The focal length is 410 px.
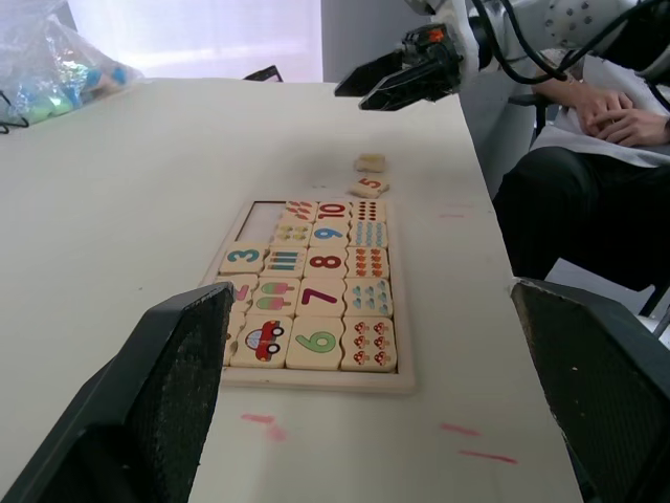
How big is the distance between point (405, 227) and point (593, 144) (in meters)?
0.75

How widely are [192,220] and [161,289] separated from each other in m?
0.09

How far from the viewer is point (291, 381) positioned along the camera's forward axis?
0.20 m

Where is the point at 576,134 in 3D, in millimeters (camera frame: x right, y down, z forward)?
(525, -252, 897)

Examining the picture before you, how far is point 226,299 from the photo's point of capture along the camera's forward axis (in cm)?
9.4

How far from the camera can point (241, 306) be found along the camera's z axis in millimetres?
245

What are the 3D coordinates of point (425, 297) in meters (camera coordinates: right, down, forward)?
(0.056, 0.030, 0.260)

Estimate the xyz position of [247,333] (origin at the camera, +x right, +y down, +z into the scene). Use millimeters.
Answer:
(-49, 46, 228)

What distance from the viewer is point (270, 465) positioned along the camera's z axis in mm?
170

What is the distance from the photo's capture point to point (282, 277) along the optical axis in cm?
27.0

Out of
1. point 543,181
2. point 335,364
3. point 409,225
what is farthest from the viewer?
point 543,181

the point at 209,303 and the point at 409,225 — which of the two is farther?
the point at 409,225

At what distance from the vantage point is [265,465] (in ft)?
0.56

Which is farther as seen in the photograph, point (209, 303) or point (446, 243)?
point (446, 243)

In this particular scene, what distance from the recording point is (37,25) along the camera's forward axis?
625mm

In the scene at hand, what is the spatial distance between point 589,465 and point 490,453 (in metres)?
0.12

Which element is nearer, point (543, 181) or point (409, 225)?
point (409, 225)

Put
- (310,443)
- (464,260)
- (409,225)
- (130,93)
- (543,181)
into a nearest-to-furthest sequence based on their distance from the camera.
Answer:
1. (310,443)
2. (464,260)
3. (409,225)
4. (130,93)
5. (543,181)

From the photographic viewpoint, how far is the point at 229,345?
8.63 inches

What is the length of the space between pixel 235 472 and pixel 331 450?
4.1 cm

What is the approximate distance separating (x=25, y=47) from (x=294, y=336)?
2.117ft

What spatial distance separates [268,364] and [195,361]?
5.56 inches

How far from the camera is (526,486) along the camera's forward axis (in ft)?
0.53
